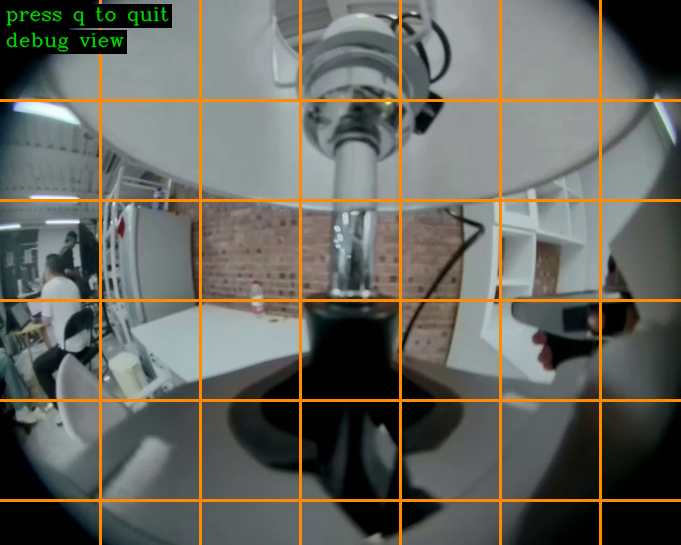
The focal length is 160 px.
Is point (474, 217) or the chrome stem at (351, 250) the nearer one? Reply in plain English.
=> Pretty sure it's the chrome stem at (351, 250).
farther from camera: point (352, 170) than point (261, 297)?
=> no
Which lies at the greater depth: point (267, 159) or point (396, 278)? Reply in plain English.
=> The farther one is point (396, 278).
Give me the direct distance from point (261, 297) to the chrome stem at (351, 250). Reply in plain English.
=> I'd say 92.3 centimeters.
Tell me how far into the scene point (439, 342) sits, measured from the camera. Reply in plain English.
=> About 91.2 centimeters from the camera.
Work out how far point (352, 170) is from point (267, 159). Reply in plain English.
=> The distance is about 8.4 centimeters.
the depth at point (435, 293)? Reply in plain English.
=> I'd estimate 88.5 centimeters.
